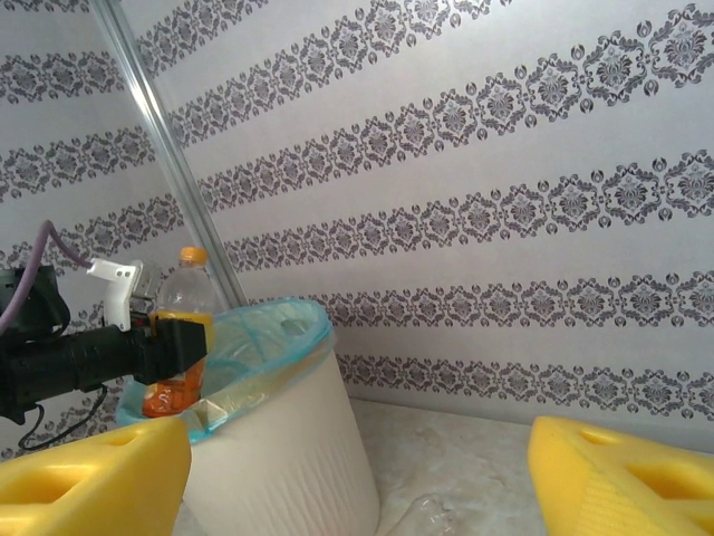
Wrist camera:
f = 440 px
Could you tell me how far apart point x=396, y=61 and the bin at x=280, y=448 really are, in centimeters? 49.0 cm
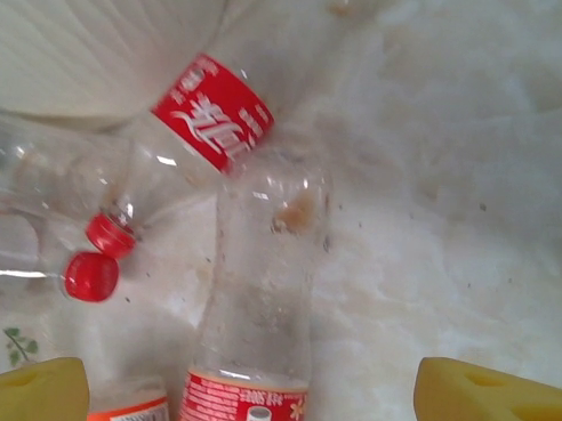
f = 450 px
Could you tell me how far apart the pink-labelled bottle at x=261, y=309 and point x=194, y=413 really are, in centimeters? 7.7 cm
